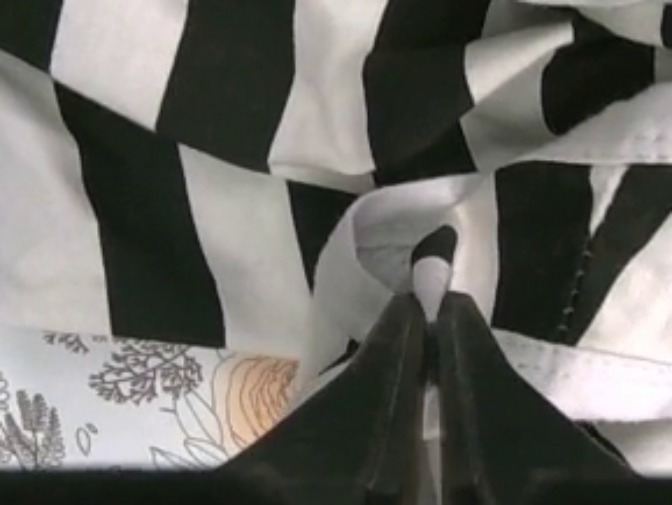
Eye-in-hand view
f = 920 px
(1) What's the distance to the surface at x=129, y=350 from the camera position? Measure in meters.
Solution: 0.201
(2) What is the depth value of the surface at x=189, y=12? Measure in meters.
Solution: 0.153
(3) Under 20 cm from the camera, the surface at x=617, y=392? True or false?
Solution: true
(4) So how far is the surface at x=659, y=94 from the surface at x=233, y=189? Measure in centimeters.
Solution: 8.0
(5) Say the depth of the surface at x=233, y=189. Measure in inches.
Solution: 6.9
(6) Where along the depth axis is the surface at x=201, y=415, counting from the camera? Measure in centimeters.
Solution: 20.5
